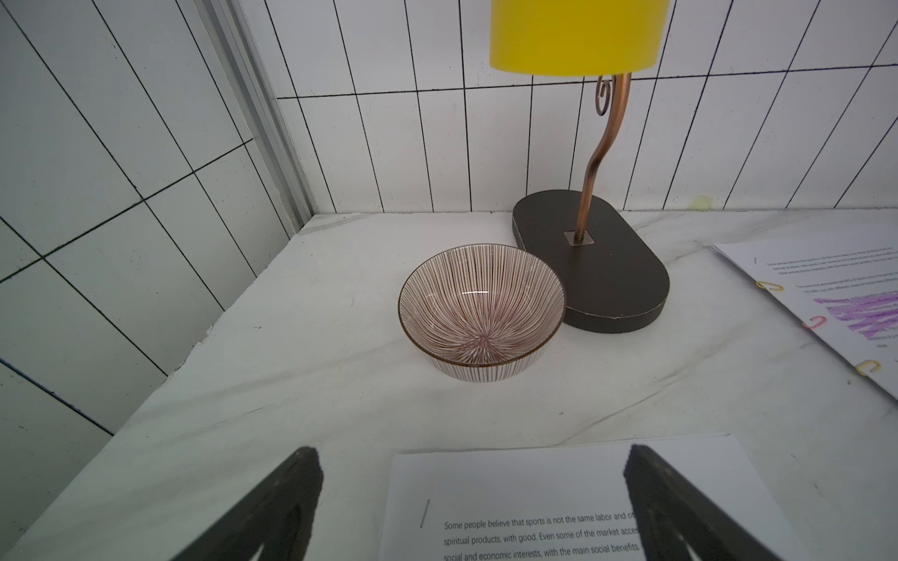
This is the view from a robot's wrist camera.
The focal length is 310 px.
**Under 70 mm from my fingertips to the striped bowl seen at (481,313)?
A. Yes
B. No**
B. No

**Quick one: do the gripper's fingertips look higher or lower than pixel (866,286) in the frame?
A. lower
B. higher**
A. lower

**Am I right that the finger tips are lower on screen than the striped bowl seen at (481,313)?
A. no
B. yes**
B. yes

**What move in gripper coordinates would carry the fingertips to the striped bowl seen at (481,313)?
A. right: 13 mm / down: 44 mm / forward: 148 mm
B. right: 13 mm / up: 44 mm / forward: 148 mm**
A. right: 13 mm / down: 44 mm / forward: 148 mm

